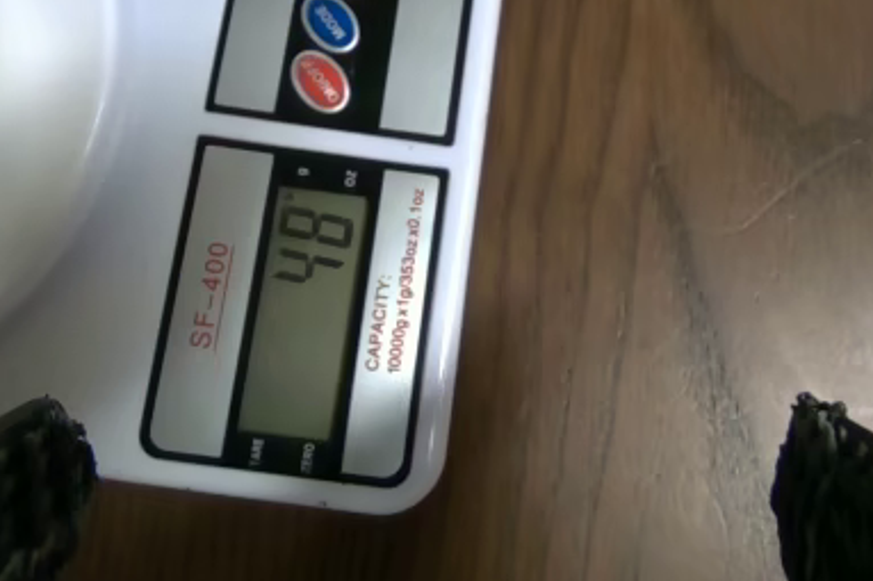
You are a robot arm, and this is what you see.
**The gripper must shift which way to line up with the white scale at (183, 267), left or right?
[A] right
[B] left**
B

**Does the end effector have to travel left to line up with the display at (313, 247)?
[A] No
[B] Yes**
B

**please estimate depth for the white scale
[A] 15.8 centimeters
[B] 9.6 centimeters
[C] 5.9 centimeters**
A

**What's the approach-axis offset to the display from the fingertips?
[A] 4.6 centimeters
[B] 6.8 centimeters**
B

